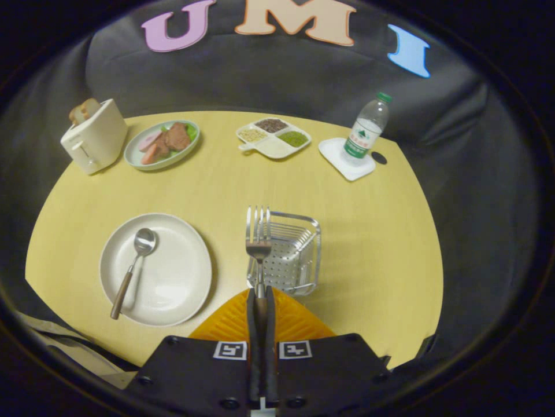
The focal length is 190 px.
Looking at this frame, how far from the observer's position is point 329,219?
0.349 m

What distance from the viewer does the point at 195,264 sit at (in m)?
0.265

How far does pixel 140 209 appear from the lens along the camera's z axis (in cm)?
31.0

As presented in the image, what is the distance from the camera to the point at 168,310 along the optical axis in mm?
217

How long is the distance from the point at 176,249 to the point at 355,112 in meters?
0.677

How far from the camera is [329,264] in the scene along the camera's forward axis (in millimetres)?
304

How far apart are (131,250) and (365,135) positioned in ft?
1.672

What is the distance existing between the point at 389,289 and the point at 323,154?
14.67 inches

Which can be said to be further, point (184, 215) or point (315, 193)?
point (315, 193)

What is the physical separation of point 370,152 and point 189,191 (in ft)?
1.585

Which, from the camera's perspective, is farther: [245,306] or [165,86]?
[165,86]

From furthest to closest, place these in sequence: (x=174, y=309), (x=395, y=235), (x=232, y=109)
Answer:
(x=232, y=109) → (x=395, y=235) → (x=174, y=309)

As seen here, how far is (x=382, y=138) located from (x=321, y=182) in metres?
0.366

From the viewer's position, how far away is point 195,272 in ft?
0.850

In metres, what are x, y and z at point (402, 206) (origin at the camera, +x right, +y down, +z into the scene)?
(0.305, -0.009, 0.389)

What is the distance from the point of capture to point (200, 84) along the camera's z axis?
1.554 feet

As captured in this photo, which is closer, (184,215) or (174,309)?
(174,309)

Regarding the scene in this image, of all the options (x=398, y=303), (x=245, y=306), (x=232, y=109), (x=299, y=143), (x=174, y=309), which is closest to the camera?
(x=245, y=306)

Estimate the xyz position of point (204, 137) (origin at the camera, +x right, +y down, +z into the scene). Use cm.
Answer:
(-18.7, -21.8, 44.3)

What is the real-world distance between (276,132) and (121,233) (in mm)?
440

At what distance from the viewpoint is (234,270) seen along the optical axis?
0.283 metres

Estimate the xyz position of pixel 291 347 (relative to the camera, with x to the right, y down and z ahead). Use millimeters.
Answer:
(8, 68, 60)

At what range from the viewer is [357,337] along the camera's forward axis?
2.41 inches
